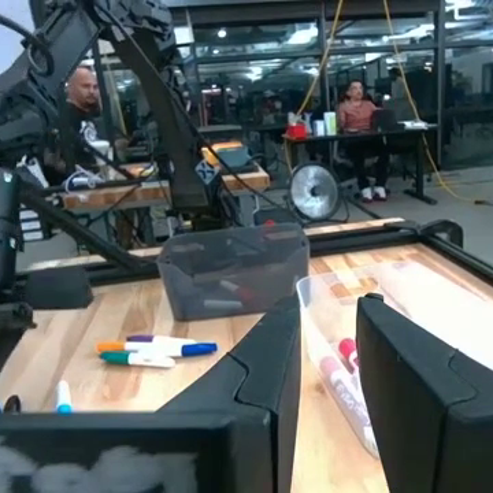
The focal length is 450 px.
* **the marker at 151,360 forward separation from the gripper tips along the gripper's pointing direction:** 30.8cm
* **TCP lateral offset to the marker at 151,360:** left: 16.5cm
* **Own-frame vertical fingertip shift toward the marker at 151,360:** down
